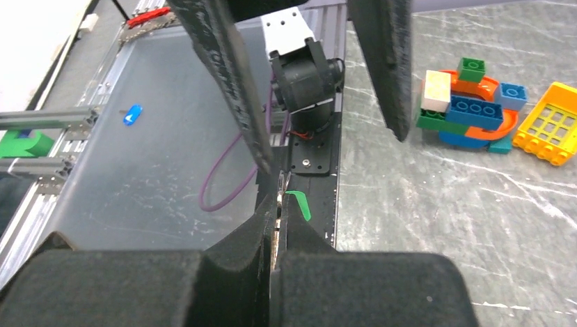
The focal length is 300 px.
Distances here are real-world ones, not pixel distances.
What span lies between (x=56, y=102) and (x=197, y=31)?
8.130 ft

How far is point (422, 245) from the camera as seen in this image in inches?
14.79

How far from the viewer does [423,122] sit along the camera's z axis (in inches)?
16.03

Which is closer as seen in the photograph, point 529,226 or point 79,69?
point 529,226

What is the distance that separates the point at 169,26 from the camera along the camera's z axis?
2.406 ft

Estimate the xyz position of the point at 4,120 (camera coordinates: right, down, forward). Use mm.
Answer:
(-626, -95, 667)

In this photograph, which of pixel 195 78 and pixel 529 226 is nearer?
pixel 529 226

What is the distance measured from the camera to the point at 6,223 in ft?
1.836

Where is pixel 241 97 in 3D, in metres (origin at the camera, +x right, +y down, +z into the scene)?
(-0.016, -0.022, 0.101)

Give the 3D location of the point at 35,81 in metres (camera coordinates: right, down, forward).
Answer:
(-1.755, -0.564, 2.090)

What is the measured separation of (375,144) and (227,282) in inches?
17.26

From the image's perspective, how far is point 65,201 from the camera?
54.3 cm

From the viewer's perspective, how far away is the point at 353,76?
0.531 meters

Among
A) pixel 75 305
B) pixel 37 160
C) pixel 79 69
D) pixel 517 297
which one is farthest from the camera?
pixel 79 69

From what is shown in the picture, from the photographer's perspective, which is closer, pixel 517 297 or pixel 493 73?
pixel 517 297

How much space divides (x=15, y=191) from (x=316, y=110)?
0.611 meters

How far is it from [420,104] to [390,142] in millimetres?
71

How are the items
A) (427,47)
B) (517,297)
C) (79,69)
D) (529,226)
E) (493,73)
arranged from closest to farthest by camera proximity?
1. (517,297)
2. (529,226)
3. (493,73)
4. (427,47)
5. (79,69)

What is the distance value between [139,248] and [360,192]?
1.126ft

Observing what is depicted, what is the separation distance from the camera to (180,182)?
0.503 metres

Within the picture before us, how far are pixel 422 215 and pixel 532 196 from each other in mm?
136

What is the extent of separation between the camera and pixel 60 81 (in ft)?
6.963

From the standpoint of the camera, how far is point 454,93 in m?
0.450
